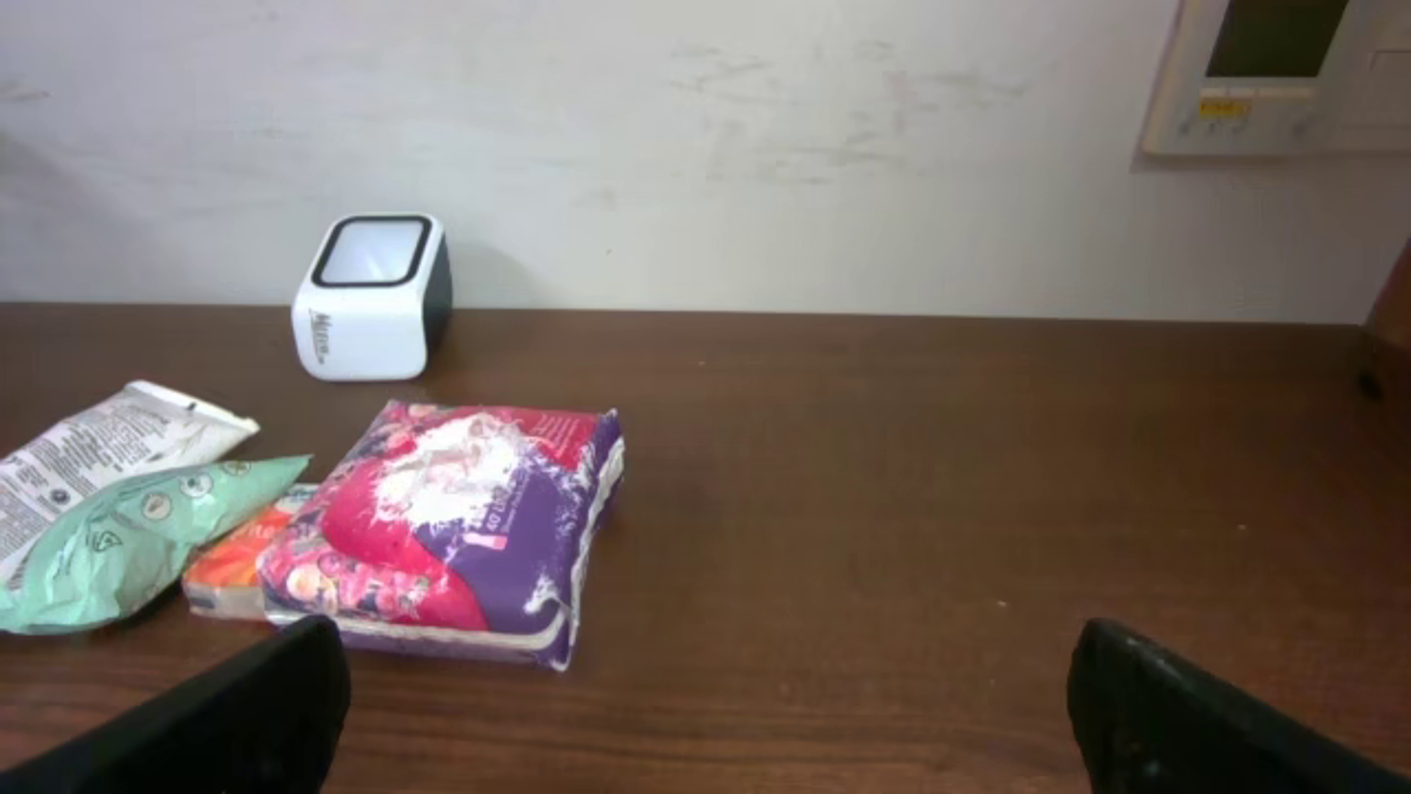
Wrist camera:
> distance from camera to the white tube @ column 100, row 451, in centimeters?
about 34.7 cm
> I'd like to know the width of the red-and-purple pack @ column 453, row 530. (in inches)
about 4.7 in
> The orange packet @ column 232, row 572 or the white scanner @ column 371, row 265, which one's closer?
the orange packet
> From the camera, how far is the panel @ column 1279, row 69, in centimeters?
about 50.1 cm
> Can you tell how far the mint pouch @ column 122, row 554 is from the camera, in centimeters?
about 28.9 cm
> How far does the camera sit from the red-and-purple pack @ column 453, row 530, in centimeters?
about 28.1 cm
